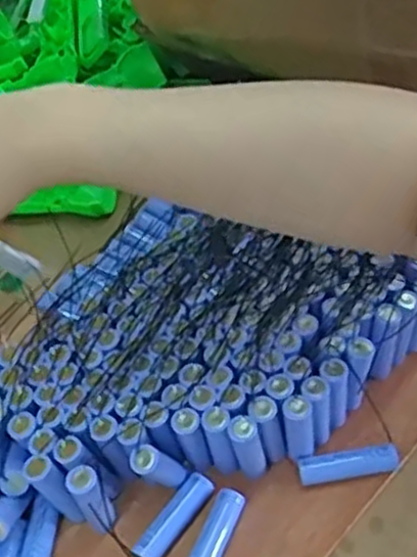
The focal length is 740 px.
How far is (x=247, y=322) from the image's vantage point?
1.657ft

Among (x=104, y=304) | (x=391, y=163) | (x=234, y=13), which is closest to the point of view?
(x=391, y=163)

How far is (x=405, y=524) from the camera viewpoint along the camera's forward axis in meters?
0.47

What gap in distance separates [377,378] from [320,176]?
0.21m

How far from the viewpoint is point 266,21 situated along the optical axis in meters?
0.64

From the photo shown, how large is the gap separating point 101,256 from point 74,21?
15.34 inches

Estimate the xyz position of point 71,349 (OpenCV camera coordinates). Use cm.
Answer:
(-9.4, 4.9, 51.4)

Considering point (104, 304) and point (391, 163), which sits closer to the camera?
point (391, 163)

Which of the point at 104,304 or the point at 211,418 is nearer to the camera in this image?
the point at 211,418

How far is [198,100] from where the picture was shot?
37.8 centimetres

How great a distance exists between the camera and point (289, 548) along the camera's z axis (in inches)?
18.25

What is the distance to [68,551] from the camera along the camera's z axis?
47.7 cm

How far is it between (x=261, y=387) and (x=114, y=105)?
19.9 cm

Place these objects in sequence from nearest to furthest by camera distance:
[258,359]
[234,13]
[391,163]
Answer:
[391,163] → [258,359] → [234,13]

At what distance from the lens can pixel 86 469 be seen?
0.45 meters

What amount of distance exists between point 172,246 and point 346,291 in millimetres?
138

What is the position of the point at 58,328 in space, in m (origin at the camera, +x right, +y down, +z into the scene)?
(-0.105, 0.035, 0.528)

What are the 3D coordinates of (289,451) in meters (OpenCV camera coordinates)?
(0.055, 0.118, 0.500)

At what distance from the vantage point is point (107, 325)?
52.5cm

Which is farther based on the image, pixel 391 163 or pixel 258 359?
pixel 258 359

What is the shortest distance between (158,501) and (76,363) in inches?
4.26

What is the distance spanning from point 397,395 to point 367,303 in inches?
3.21

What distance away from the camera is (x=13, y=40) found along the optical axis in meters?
0.87
